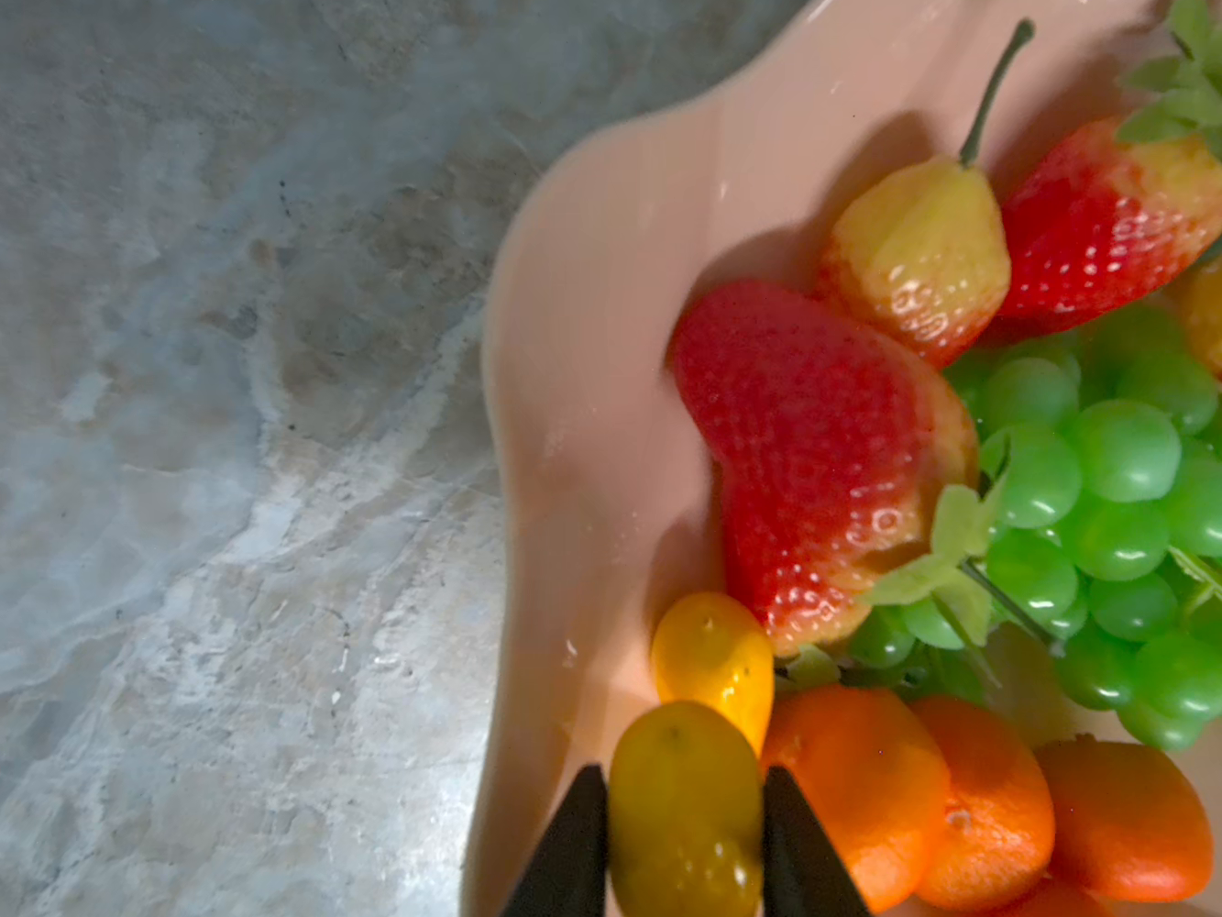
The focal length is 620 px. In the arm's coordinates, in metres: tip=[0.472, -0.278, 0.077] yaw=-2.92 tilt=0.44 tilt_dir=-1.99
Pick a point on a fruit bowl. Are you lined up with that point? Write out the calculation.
Fruit bowl: pixel (699, 194)
Going straight down, the gripper lands at: (677, 799)
Gap right in the image ~ 0.008 m
Gap up in the image ~ 0.086 m
Image right, in the arm's axes = (cos(yaw), sin(yaw)) = (cos(-2.92), sin(-2.92)) = (-0.976, -0.220)
Image up, in the arm's axes = (-sin(yaw), cos(yaw)) = (0.220, -0.976)
Move = gap right * image right + gap up * image up = 0.008 * (-0.976, -0.220) + 0.086 * (0.220, -0.976) = (0.011, -0.086) m
Target = tip + move = (0.472, -0.278) + (0.011, -0.086) = (0.483, -0.364) m
Length of the move = sqrt(0.011**2 + (-0.086)**2) = 0.087 m
Lined up (within 0.02 m)? 0.087 >= 0.02, so no
